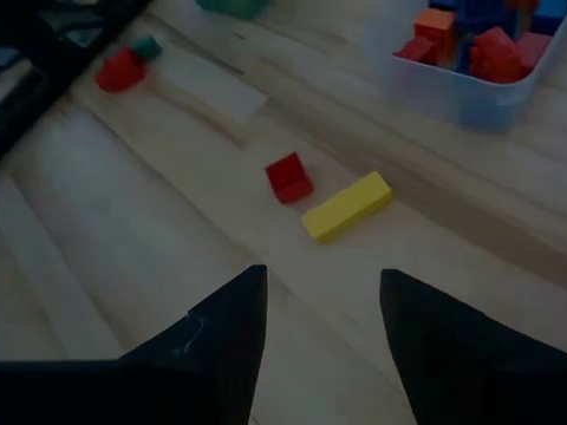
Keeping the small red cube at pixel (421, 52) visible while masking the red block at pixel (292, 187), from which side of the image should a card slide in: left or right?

Left.

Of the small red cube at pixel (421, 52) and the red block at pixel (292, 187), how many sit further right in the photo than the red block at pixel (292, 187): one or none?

One.

